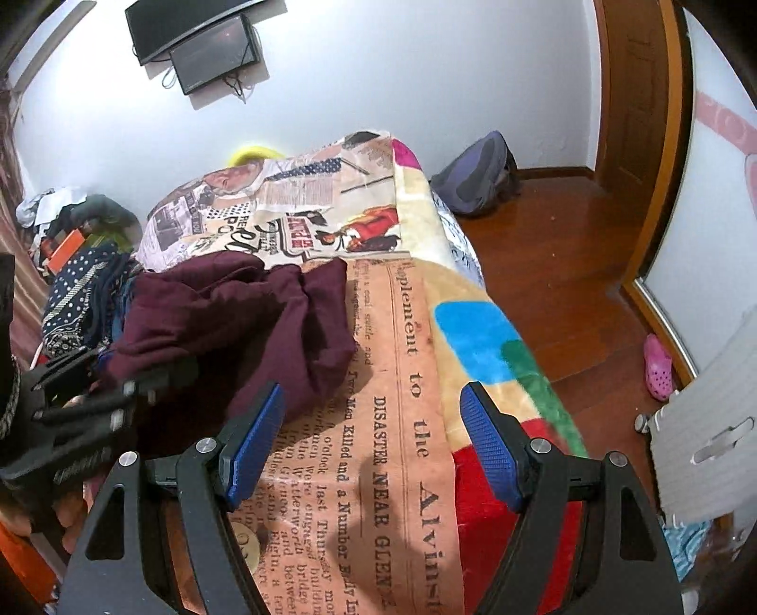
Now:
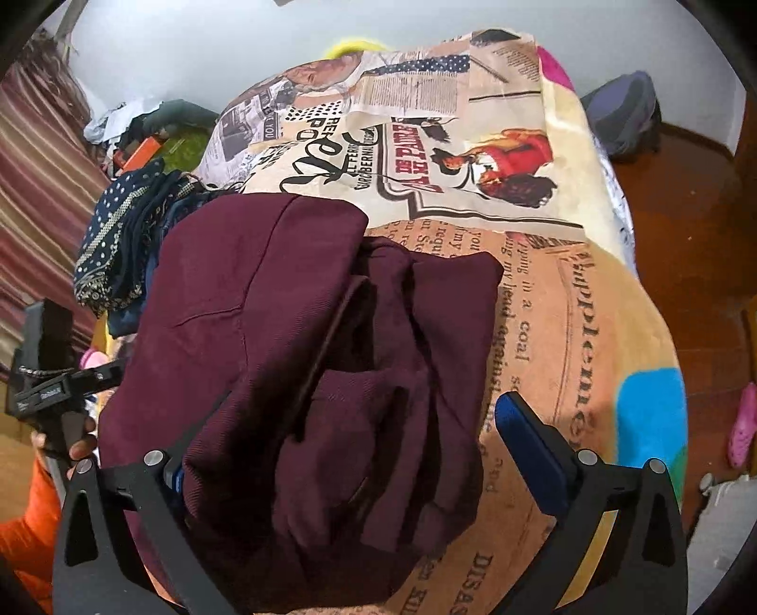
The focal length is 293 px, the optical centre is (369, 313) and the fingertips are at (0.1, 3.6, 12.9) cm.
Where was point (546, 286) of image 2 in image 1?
[378, 276]
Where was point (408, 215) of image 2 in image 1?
[302, 261]
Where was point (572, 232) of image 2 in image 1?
[401, 255]
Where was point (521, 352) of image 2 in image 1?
[367, 303]
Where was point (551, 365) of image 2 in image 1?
[385, 305]
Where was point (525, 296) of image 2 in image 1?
[366, 281]
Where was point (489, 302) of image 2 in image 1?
[344, 281]
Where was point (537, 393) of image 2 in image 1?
[380, 318]
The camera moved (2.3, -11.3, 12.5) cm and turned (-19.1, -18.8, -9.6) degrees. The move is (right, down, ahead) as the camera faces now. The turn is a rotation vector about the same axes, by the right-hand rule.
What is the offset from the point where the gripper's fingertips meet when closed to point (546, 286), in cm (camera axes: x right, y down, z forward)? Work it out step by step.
Same point in image 1: (378, 276)
Lens distortion: large, but it has little effect on this depth
With the camera's turn undone = (378, 276) rotated by (19.1, 18.8, 9.6) degrees = (503, 172)
Disparity in y = 172 - 286 = -114 px
Pixels from centre = 172 - 313 = -141 px
Depth = (focal length × move down - pixels from centre × move ahead) / disparity = (293 × (-11.3) - (-141) × 12.5) / (-114) = (-3310.9 - (-1762.5)) / (-114) = -1548.4 / (-114) = 13.6 cm
Right of the camera ≈ 9.5 cm
Down from the camera ≈ -1.5 cm
From the fingertips = (right, down, depth) - fingertips = (9.5, -1.5, 13.6) - (0.1, 3.6, 12.9) = (9.4, -5.1, 0.7) cm
Between the fingers? no
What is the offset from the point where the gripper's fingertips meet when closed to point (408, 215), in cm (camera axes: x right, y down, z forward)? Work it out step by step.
Same point in image 1: (302, 261)
Lens distortion: small
With the camera's turn undone = (302, 261) rotated by (19.1, 18.8, 9.6) degrees = (417, 147)
Disparity in y = 147 - 215 = -68 px
Pixels from centre = 147 - 313 = -166 px
Depth = (focal length × move down - pixels from centre × move ahead) / disparity = (293 × (-11.3) - (-166) × 12.5) / (-68) = (-3310.9 - (-2075)) / (-68) = -1235.9 / (-68) = 18.2 cm
Right of the camera ≈ 2.5 cm
Down from the camera ≈ -6.4 cm
From the fingertips = (right, down, depth) - fingertips = (2.5, -6.4, 18.2) - (0.1, 3.6, 12.9) = (2.4, -10.0, 5.3) cm
Between the fingers? no
